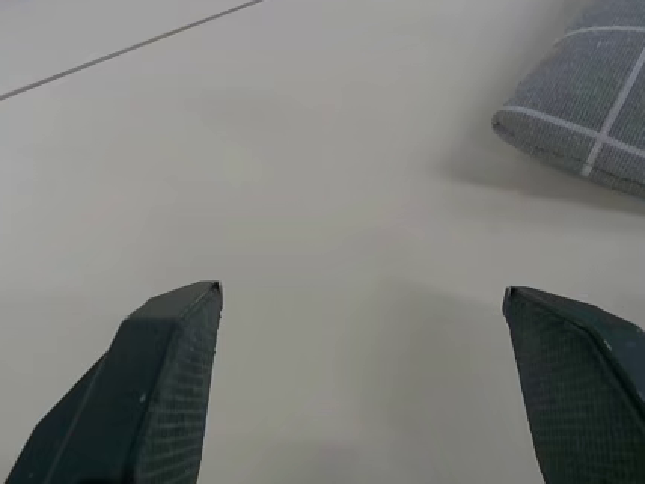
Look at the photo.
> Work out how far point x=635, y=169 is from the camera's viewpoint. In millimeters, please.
152
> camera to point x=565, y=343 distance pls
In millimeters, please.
78
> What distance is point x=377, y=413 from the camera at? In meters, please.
0.105
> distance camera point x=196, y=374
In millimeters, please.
79
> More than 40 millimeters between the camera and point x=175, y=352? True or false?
True
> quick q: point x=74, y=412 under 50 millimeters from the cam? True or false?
False
